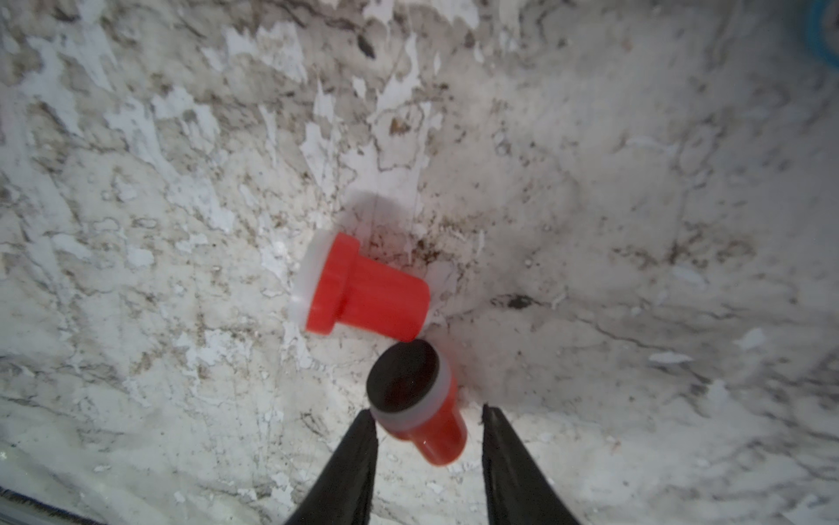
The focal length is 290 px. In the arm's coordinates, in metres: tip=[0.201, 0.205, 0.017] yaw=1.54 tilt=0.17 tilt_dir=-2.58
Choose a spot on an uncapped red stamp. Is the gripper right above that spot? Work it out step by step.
Uncapped red stamp: pixel (415, 404)
Where the gripper would land: (423, 428)
Gap right in the image ≈ -0.002 m
Gap up in the image ≈ 0.017 m
Image right, in the arm's axes = (cos(yaw), sin(yaw)) = (cos(1.54), sin(1.54)) = (0.031, 1.000)
Image up, in the arm's axes = (-sin(yaw), cos(yaw)) = (-1.000, 0.031)
Move = gap right × image right + gap up × image up = -0.002 × (0.031, 1.000) + 0.017 × (-1.000, 0.031) = (-0.017, -0.001) m
Target = tip + move = (0.201, 0.205) + (-0.017, -0.001) = (0.184, 0.204) m
Length of the move = √((-0.017)² + (-0.001)²) = 0.017 m
Lined up (within 0.02 m)? 0.017 < 0.02, so yes
